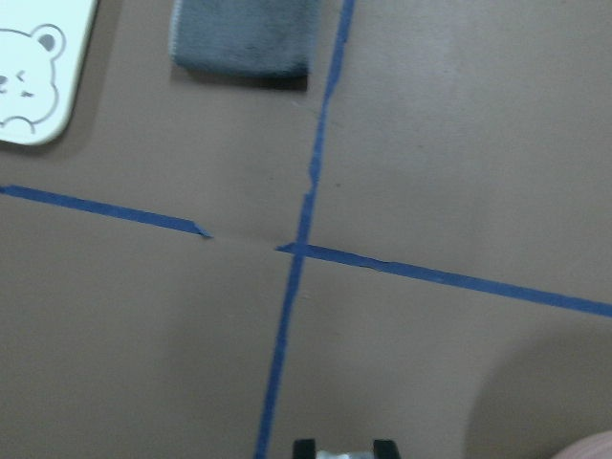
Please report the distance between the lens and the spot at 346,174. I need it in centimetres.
It's 35.9 cm away.

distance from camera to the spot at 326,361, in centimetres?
Somewhere near 34.8 cm.

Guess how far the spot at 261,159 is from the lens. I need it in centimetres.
Maybe 36.5 cm.

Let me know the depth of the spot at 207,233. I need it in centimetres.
The spot at 207,233 sits about 36.1 cm away.

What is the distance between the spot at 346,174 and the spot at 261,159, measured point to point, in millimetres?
Straight line: 71 mm.

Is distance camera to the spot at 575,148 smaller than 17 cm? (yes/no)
No

